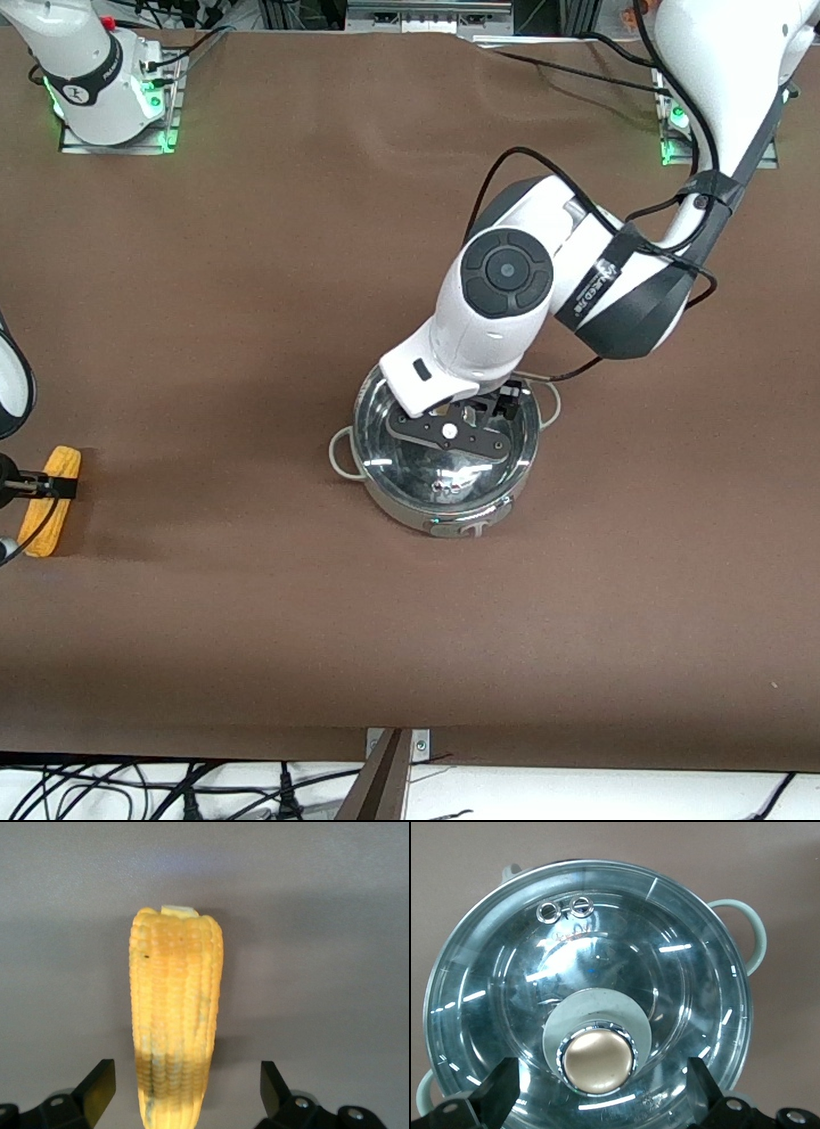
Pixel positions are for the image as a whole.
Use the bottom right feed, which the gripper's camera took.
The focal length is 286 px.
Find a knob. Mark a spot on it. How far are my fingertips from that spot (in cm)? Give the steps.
Where the fingertips would meet: pixel (603, 1063), depth: about 16.4 cm
Knob: pixel (597, 1062), depth: about 15.9 cm
Ahead = object depth - fingertip depth = 15.9 - 16.4 = -0.5 cm
Right of the fingertips: about -0.3 cm
Down from the fingertips: about -0.3 cm
Straight-line distance = sqrt(ahead^2 + right^2 + down^2) = sqrt((-0.5)^2 + (-0.3)^2 + (-0.3)^2) = 0.7 cm
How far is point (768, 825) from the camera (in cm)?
34.7
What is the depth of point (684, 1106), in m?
0.233
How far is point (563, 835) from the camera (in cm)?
32.4
